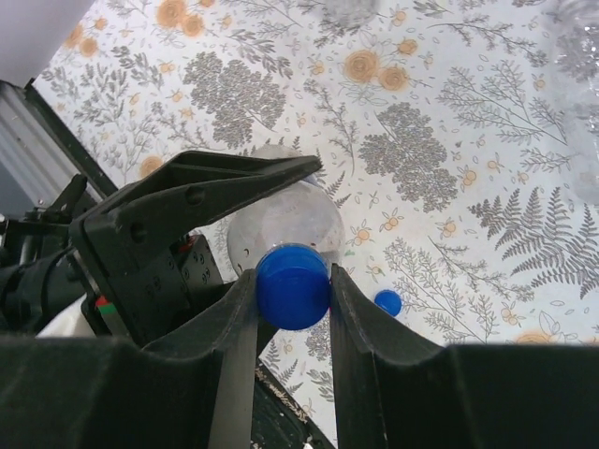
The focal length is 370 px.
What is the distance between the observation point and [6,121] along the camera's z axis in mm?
575

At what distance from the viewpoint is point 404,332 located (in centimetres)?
8.4

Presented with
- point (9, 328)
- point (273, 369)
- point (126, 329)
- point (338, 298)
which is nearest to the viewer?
point (338, 298)

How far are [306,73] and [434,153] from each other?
0.182 metres

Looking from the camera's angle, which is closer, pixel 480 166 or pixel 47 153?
pixel 480 166

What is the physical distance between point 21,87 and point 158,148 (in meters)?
0.294

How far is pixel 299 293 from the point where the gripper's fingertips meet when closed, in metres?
0.010

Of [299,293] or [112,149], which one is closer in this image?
[299,293]

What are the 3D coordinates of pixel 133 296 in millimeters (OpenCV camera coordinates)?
(-64, 26, 140)

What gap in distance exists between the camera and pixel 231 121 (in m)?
0.472

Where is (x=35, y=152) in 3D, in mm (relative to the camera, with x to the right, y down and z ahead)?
(-405, -116, 557)

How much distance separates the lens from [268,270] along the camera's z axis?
141 mm

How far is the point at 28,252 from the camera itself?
0.374 m

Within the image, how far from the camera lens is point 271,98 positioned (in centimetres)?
45.9

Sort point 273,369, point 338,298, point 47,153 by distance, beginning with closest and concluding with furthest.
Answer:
point 338,298 → point 273,369 → point 47,153

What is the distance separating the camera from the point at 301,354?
1.434 feet

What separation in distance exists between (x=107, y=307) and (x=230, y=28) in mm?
450

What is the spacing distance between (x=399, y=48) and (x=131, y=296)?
408mm

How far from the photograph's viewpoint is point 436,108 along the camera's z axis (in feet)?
1.340

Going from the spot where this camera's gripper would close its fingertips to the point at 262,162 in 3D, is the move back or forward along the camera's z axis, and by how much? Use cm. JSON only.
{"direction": "forward", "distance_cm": 5.4}

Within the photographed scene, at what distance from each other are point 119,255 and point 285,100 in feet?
1.217

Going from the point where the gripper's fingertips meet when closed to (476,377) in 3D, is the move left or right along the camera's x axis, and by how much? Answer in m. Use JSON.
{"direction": "right", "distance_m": 0.017}

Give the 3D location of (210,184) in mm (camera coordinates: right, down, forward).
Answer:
(-39, -19, 161)

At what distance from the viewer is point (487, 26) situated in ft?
1.306

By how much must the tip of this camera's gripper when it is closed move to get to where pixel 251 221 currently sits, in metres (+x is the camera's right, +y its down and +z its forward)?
(-0.023, -0.023, 0.038)

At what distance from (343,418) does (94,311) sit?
0.102 metres

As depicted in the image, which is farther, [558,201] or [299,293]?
[558,201]
